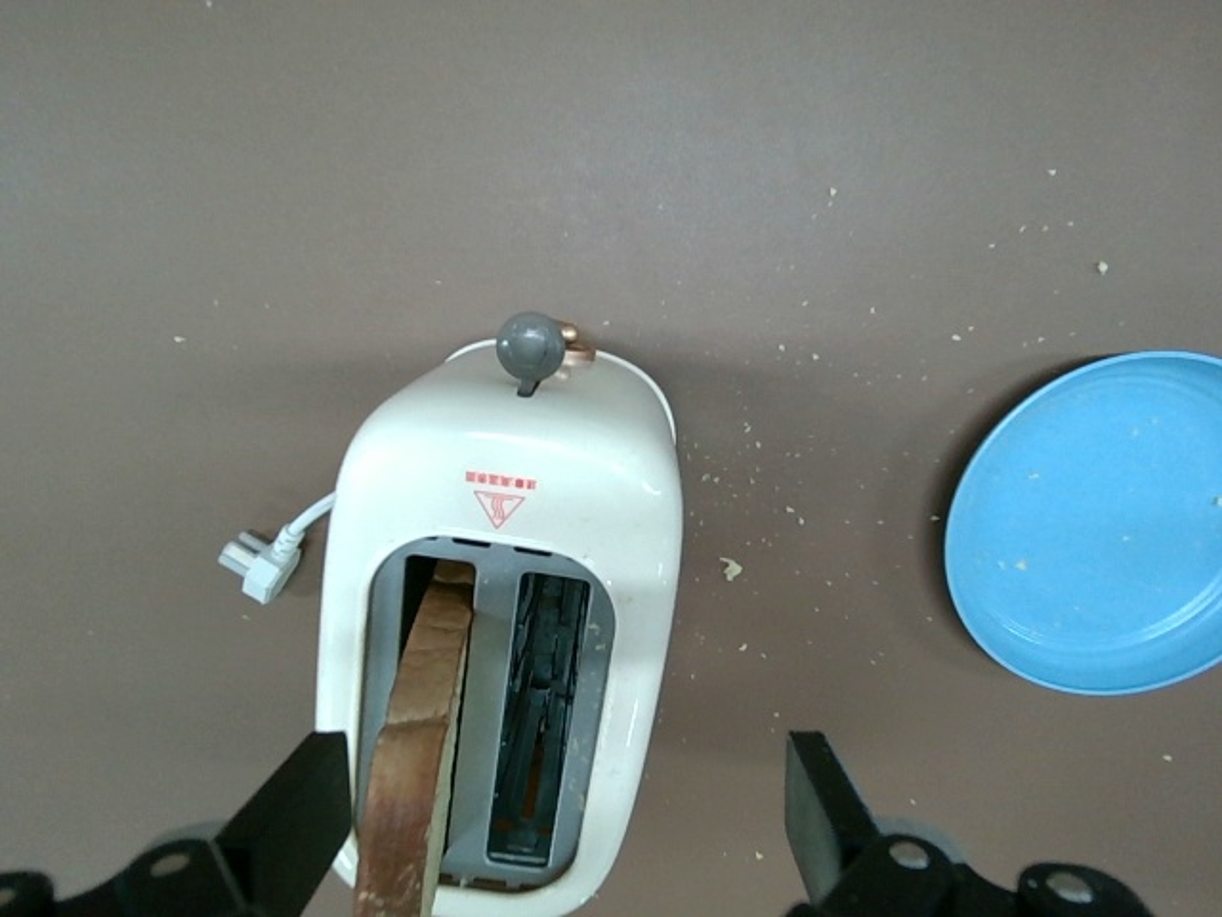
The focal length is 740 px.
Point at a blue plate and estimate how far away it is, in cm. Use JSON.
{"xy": [1083, 526], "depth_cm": 41.7}
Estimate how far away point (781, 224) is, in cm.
38.2
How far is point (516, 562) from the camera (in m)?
0.264
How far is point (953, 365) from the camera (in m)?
0.400
